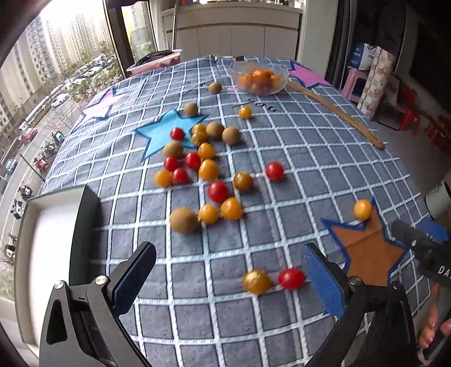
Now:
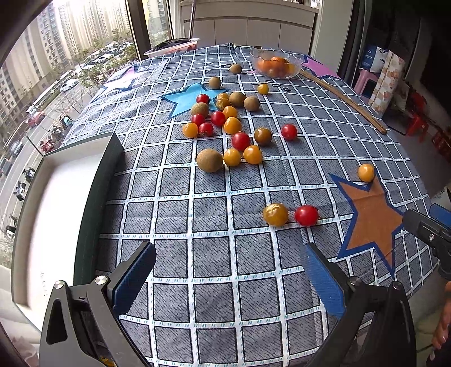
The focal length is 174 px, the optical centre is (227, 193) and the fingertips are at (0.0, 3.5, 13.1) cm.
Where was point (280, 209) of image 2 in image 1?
[261, 279]
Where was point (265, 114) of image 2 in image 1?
[247, 147]
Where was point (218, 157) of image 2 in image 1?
[192, 218]
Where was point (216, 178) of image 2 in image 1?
[193, 239]
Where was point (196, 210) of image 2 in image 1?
[174, 276]
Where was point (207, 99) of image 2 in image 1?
[182, 133]
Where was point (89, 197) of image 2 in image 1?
[72, 253]
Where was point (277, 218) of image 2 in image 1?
[258, 288]
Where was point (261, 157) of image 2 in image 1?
[242, 210]
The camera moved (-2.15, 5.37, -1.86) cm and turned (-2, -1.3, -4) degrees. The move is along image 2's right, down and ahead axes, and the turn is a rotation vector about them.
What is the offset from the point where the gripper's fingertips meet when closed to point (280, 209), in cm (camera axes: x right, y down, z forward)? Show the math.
Same point in image 1: (261, 279)
Lens distortion: too large to triangulate
Estimated depth ≈ 14.9 cm
Right of the camera ≈ 4.7 cm
Down from the camera ≈ 1.4 cm
From the fingertips = (right, down, depth) − fingertips = (4.7, 1.4, 14.9) − (0.0, 3.5, 13.1) = (4.7, -2.1, 1.8) cm
Would closing now pinch that exact spot? no
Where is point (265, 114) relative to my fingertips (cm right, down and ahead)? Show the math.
Same point in image 1: (247, 147)
Lens distortion: too large to triangulate
Estimated depth ≈ 24.6 cm
Right of the camera ≈ 5.9 cm
Down from the camera ≈ -12.1 cm
From the fingertips = (right, down, depth) − fingertips = (5.9, -12.1, 24.6) − (0.0, 3.5, 13.1) = (5.9, -15.6, 11.5) cm
Would closing now pinch that exact spot? no
